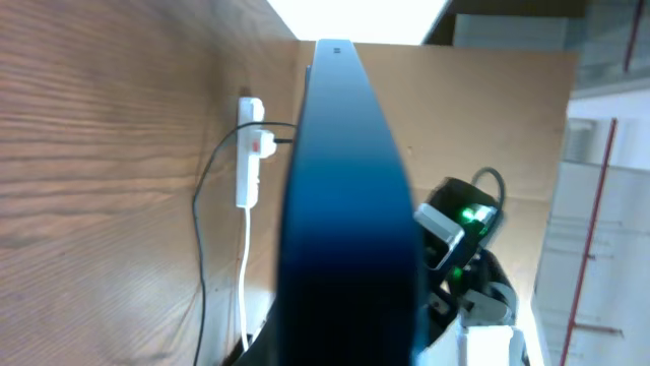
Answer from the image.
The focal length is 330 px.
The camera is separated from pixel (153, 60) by three hundred fifty-one millimetres.
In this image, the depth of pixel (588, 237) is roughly two thousand seven hundred thirty-six millimetres.
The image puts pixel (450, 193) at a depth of three hundred forty-five millimetres.
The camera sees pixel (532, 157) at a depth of nine hundred sixteen millimetres.
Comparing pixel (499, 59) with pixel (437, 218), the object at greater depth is pixel (499, 59).
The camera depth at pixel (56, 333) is two hundred sixty-seven millimetres.
